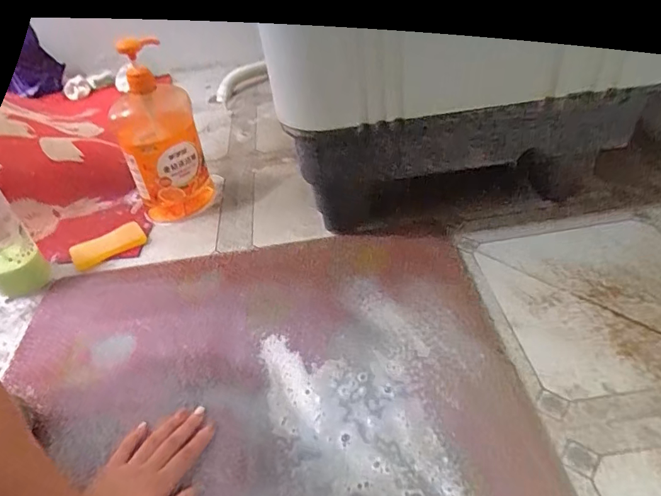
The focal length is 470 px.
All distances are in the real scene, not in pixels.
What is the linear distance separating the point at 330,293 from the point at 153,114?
399mm

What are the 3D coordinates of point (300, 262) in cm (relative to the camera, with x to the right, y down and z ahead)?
(-4.2, 2.0, 66.7)

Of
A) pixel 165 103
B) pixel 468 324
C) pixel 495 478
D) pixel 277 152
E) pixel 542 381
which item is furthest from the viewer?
pixel 277 152

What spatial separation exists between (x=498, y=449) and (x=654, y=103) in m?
0.464

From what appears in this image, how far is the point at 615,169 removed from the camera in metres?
0.674

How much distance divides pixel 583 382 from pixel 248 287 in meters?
0.408

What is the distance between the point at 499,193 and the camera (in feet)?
2.380

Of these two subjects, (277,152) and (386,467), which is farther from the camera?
(277,152)

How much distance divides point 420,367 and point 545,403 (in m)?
0.124

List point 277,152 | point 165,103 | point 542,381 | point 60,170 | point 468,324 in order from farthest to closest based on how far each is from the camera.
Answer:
point 277,152
point 60,170
point 165,103
point 468,324
point 542,381

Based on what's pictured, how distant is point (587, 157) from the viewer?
0.647 m

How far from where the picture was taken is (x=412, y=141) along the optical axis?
57.6 centimetres

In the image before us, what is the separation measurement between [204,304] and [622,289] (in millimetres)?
520

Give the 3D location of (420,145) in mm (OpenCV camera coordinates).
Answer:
(113, -129, 592)

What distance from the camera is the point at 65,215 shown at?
0.815m

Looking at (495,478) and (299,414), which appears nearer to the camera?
(495,478)

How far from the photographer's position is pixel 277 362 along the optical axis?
52.9cm

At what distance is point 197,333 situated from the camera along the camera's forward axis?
576 mm

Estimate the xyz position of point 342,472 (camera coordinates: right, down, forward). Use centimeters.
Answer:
(1.1, 20.3, 42.6)

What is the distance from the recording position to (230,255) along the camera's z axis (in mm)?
685

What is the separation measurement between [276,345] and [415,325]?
6.39 inches

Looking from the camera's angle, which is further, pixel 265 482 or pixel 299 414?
pixel 299 414

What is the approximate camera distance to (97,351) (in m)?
0.571
